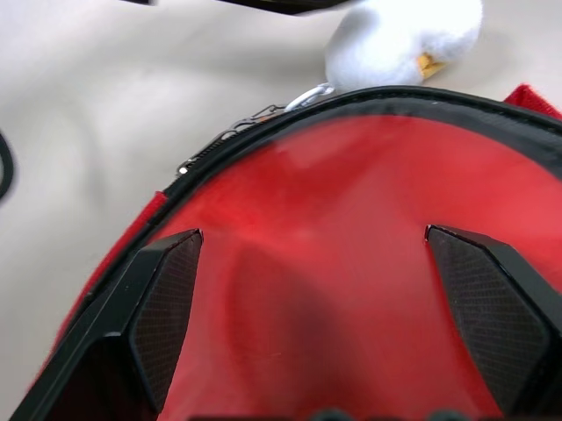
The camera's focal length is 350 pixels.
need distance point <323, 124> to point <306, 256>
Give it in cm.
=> 5.9 cm
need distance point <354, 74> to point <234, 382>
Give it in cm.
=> 13.8 cm
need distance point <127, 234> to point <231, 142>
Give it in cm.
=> 5.5 cm
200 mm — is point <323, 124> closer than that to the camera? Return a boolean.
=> true
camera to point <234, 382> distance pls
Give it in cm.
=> 8.3 cm
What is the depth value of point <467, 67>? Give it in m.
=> 0.172 m
